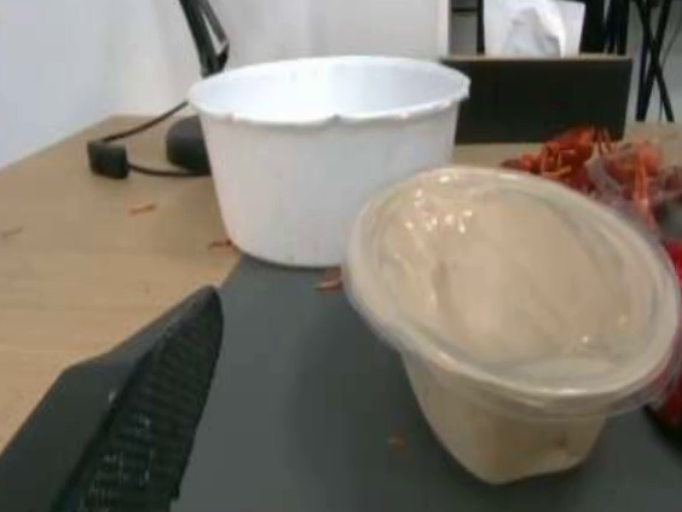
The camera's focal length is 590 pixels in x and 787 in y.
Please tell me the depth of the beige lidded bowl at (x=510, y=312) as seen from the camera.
roughly 27.7 centimeters
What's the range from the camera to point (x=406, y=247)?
roughly 32.5 centimeters
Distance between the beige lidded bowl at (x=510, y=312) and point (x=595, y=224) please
roughly 6.4 centimeters
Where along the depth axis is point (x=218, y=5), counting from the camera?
roughly 82.5 centimeters
